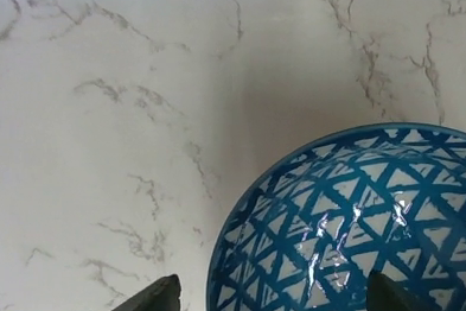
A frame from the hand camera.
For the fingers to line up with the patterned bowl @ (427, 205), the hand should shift 5.9 centimeters right.
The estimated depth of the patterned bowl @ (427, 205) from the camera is 17.7 centimeters.
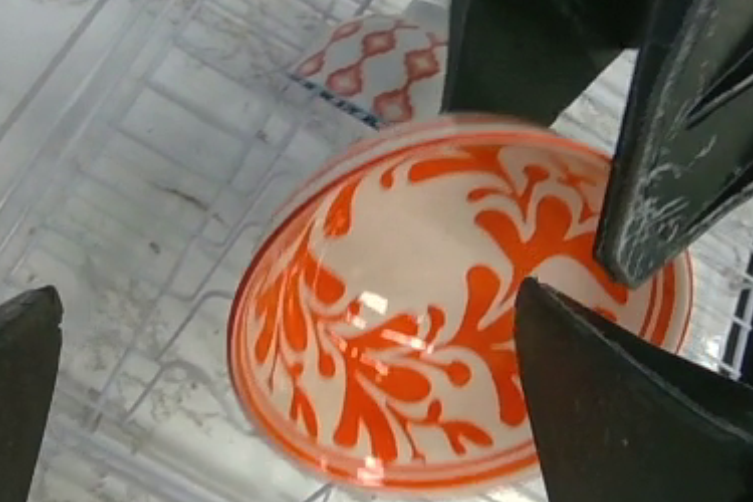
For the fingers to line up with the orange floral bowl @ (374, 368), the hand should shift 2.3 centimeters right.
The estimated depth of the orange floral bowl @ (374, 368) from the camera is 21.1 centimeters.
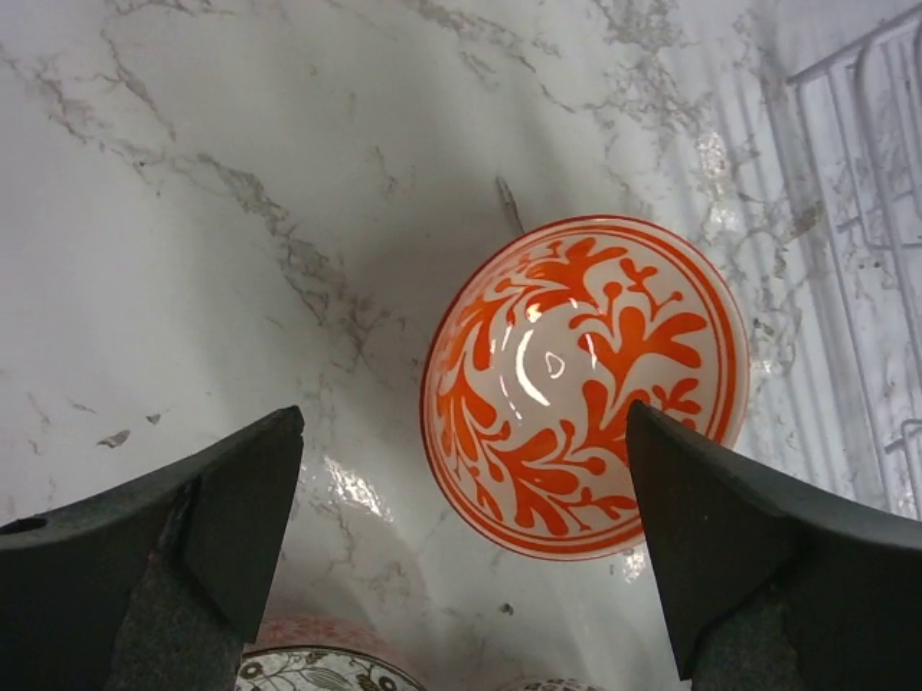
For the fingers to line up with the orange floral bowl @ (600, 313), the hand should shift 5.3 centimeters right.
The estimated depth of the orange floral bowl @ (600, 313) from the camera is 22.0 centimeters.
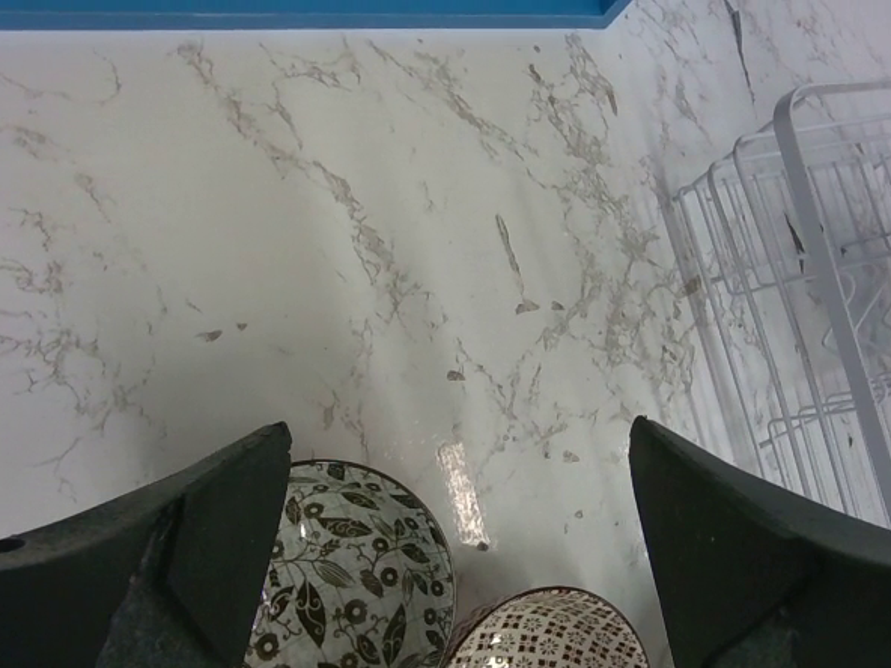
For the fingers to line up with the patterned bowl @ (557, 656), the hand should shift 4.3 centimeters right.
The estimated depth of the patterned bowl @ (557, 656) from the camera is 26.1 centimeters.
